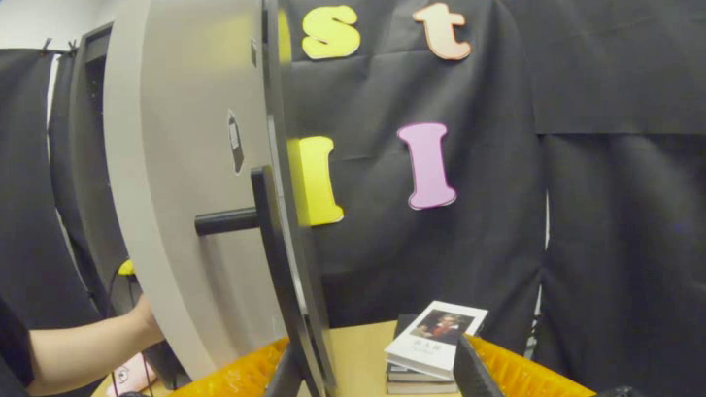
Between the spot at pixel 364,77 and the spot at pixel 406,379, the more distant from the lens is the spot at pixel 364,77.
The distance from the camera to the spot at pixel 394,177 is 91 centimetres.
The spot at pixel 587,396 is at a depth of 6 centimetres.
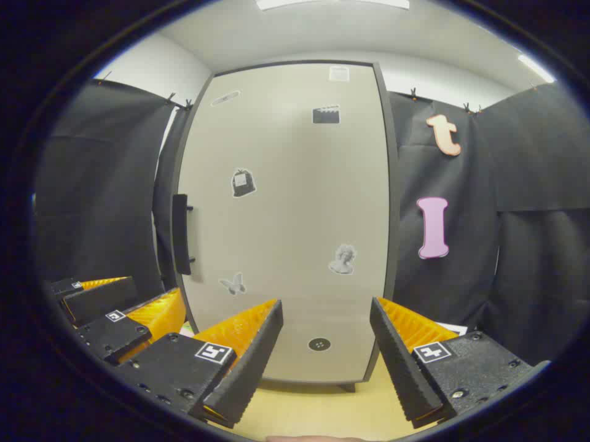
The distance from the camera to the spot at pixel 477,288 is 56 centimetres.
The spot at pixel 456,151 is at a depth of 59 centimetres.
